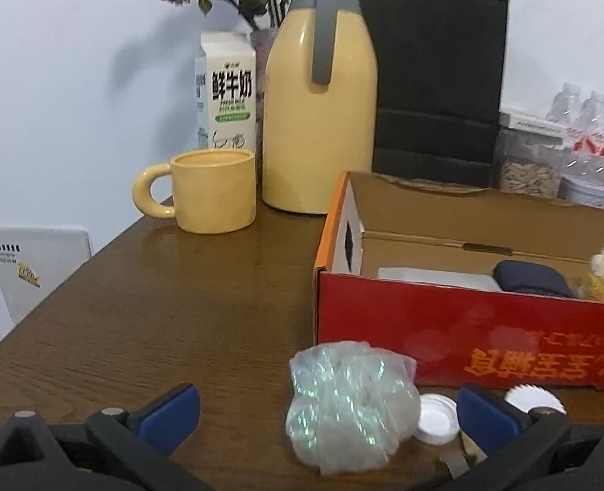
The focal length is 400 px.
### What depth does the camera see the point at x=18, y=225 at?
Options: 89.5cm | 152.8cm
89.5cm

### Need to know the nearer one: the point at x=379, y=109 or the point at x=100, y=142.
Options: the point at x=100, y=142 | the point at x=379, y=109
the point at x=379, y=109

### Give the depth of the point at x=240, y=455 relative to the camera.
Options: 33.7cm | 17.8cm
17.8cm

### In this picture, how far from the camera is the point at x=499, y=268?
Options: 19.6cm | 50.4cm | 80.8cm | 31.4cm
31.4cm

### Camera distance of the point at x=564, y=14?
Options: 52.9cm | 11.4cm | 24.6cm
52.9cm

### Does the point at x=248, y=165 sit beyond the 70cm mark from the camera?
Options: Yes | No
No

